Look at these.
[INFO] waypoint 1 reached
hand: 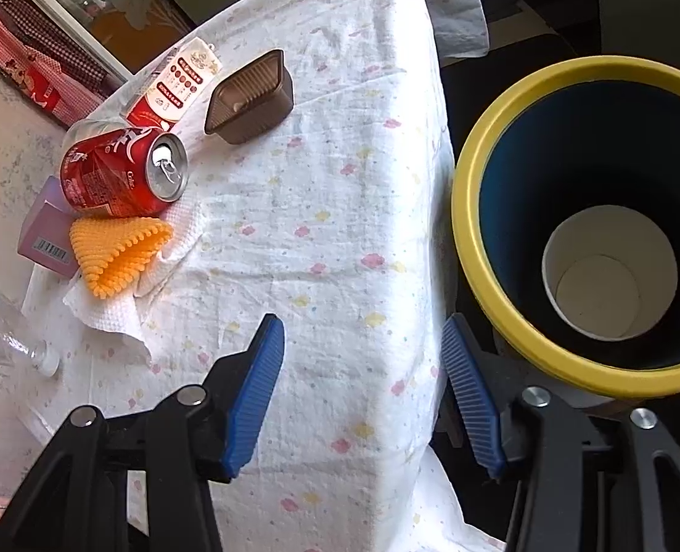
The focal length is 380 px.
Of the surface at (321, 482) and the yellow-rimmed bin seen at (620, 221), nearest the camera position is the surface at (321, 482).
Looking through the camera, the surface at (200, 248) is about 9.8 inches away.
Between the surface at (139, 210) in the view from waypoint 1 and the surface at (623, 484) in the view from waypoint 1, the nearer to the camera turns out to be the surface at (623, 484) in the view from waypoint 1.
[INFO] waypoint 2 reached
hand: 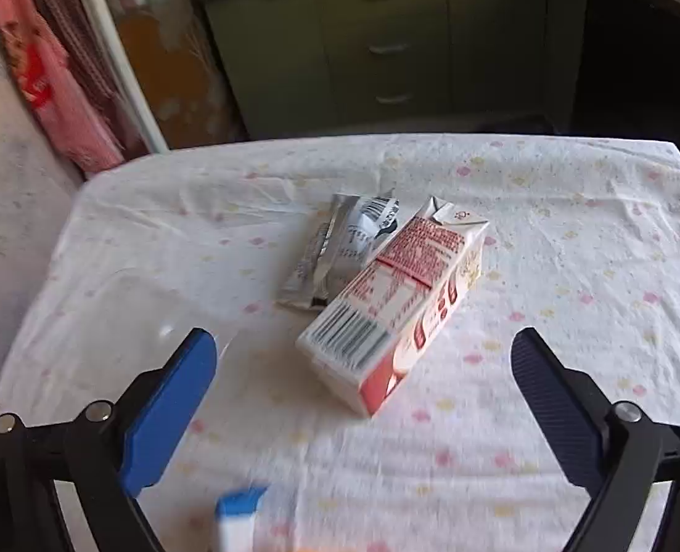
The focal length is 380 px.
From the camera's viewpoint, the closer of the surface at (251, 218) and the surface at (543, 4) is the surface at (251, 218).
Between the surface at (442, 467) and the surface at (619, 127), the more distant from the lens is the surface at (619, 127).
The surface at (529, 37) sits 42.6 inches from the camera.
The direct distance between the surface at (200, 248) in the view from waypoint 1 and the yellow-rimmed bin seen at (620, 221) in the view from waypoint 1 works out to 14.0 inches.
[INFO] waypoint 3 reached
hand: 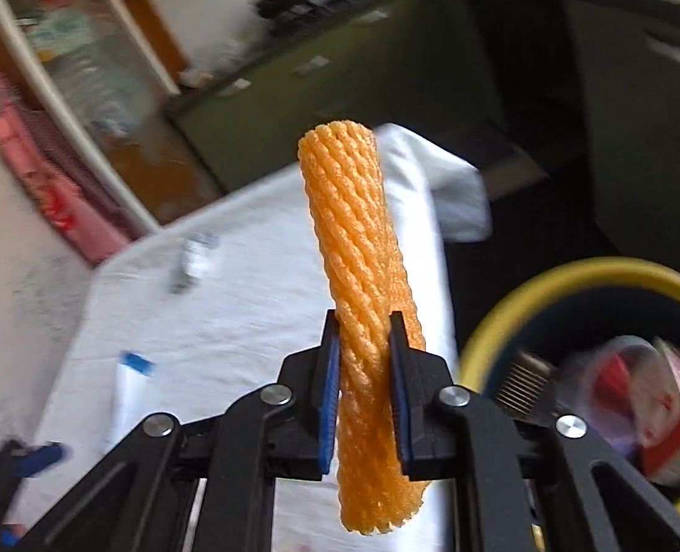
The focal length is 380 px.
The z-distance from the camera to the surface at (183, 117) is 58.4 inches.
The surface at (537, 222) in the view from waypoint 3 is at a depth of 43.6 inches.
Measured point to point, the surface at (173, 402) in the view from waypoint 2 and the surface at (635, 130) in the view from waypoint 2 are 45.0 inches apart.
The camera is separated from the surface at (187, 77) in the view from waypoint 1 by 13.0 inches.
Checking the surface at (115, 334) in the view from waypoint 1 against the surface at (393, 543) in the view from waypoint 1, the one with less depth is the surface at (393, 543) in the view from waypoint 1.
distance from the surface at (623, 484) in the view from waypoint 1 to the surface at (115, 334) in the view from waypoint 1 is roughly 12.7 inches
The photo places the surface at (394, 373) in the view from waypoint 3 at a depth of 3.8 inches.
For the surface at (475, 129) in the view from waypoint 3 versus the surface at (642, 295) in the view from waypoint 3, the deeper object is the surface at (475, 129) in the view from waypoint 3.
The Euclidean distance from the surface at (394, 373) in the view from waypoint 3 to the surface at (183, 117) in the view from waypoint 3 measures 67.7 inches.
